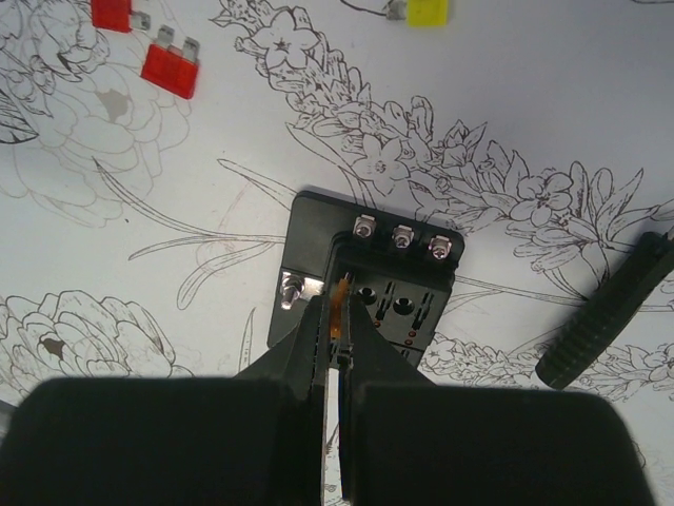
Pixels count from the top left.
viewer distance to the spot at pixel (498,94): 139 mm
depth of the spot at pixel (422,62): 138 mm
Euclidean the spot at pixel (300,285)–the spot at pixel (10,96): 140 mm
